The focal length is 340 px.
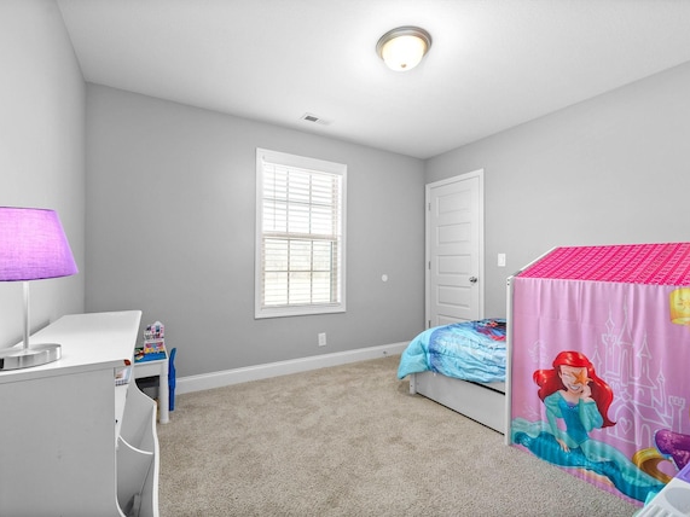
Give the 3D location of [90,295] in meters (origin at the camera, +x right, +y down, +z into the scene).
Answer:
(-1.94, 0.28, 2.59)

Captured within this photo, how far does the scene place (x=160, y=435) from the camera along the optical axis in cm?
216

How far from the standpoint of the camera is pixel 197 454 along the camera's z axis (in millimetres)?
1957

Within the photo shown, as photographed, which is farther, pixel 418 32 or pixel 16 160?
pixel 418 32

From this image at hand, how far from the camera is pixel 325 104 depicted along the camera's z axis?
9.75ft

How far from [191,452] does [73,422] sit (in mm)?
1250

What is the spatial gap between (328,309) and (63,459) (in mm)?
2812

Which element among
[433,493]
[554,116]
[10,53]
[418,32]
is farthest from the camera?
[554,116]

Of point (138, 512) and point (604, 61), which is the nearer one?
point (138, 512)

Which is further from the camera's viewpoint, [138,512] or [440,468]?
[440,468]

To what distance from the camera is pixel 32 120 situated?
1.52 meters

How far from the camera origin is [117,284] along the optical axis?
2.68 meters

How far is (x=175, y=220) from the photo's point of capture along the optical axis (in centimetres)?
290

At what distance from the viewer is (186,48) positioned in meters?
2.21

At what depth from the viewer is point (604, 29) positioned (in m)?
2.03

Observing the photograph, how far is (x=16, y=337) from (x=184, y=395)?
169cm

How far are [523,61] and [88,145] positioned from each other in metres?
3.23

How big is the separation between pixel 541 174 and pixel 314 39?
2409 millimetres

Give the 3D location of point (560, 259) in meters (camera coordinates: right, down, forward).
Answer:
(1.41, 0.00, 2.24)

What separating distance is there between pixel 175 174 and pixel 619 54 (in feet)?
11.1

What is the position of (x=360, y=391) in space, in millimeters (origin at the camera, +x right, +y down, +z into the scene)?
(133, 1137, 2900)

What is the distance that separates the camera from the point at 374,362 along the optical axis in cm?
376

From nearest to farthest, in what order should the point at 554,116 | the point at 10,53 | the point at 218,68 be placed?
the point at 10,53, the point at 218,68, the point at 554,116
